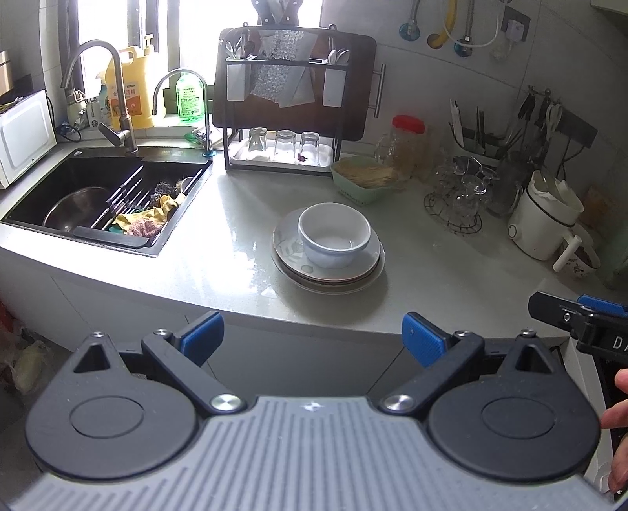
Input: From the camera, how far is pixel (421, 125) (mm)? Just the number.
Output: 702
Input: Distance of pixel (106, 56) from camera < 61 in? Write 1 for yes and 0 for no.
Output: 1
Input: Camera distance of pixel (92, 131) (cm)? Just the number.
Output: 85.8
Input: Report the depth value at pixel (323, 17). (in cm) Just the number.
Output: 60.5
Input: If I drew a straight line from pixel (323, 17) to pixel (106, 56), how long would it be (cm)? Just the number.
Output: 79.8
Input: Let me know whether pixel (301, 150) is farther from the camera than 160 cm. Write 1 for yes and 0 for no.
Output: 0
